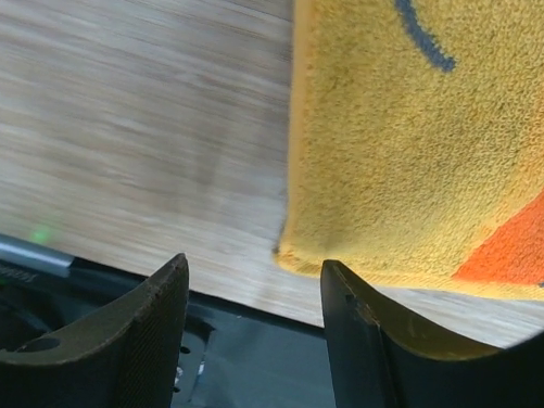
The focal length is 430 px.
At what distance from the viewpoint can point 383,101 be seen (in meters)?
0.126

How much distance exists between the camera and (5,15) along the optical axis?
12.5 cm

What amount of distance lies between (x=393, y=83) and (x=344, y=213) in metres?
0.049

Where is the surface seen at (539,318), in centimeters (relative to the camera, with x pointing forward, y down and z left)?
(17.2, 4.7, -10.8)

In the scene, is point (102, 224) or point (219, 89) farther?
point (102, 224)

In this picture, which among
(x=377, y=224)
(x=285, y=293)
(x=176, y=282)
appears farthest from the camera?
(x=285, y=293)

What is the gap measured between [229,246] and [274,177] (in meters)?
0.039

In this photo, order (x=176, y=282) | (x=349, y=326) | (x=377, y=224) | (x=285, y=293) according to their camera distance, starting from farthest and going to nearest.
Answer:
(x=285, y=293)
(x=377, y=224)
(x=176, y=282)
(x=349, y=326)

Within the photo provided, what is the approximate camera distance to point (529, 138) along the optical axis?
0.416 ft

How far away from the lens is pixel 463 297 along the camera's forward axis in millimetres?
170

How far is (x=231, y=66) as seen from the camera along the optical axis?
0.413 ft

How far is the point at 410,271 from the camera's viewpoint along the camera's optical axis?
165mm

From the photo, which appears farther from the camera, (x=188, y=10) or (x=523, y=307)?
(x=523, y=307)

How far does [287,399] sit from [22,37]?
20.6 cm

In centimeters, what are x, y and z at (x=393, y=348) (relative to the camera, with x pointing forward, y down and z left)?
(7.2, 2.5, -2.1)

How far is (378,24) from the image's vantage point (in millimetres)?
114

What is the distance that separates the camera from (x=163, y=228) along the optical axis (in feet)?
0.555

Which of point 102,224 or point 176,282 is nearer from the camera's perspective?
point 176,282

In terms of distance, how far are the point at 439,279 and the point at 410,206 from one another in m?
0.038

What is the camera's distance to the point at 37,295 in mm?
194

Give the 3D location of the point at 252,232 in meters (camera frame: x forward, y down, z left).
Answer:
(0.164, 0.011, 0.008)

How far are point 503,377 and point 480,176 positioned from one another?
10.4 centimetres

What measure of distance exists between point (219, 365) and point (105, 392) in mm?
160
